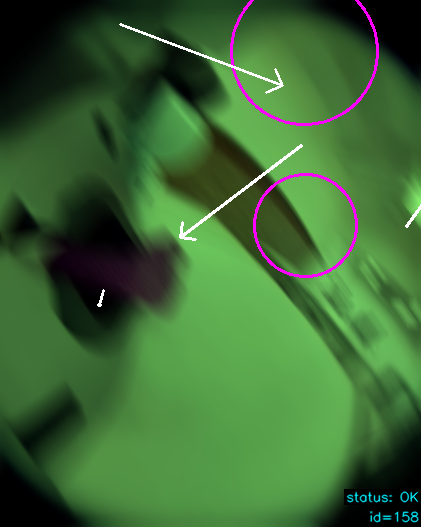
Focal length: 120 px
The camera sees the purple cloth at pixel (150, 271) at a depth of 0.080 metres.
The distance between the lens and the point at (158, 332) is 0.106 metres.
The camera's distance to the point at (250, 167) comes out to 1.021 metres.
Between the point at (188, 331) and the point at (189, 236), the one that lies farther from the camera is the point at (189, 236).
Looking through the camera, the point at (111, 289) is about 0.071 metres away.
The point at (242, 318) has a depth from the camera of 0.185 metres.
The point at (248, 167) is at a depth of 1.019 metres.
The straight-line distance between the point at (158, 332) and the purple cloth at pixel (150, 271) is 0.064 metres.
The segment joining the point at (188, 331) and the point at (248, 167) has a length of 1.462 metres.
